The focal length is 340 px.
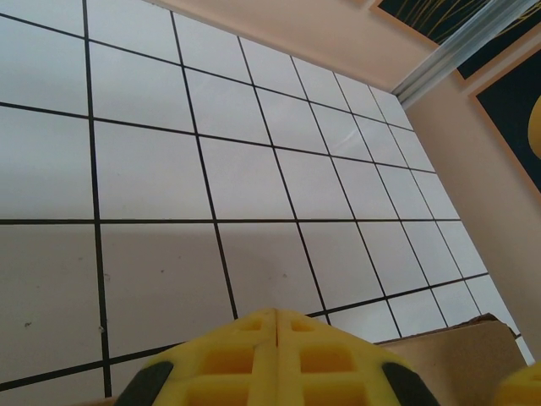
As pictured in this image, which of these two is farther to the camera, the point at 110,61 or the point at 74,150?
the point at 110,61

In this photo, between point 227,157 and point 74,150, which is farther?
point 227,157

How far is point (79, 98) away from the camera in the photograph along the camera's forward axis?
29.3 centimetres

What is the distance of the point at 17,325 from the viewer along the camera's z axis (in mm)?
198

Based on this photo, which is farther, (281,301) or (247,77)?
(247,77)

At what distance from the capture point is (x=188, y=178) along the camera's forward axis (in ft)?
1.041

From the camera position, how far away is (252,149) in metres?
0.386

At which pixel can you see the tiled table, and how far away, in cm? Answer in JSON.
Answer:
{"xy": [254, 169], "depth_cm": 37.2}

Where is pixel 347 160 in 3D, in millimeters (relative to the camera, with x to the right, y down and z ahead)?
(113, -65, 486)

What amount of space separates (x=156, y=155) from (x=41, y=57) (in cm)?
13.0

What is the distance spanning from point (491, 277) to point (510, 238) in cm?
7.9

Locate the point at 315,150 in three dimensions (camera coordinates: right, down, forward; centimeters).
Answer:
(6.4, -7.4, 45.4)

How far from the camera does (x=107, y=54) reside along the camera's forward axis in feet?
1.099

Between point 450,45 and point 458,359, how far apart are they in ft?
2.310

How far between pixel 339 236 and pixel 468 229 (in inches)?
15.58

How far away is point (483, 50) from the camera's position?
2.127 ft

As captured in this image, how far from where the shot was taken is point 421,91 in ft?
2.413

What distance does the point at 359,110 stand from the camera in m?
0.586

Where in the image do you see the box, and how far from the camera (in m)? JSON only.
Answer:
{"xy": [448, 356], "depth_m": 0.151}
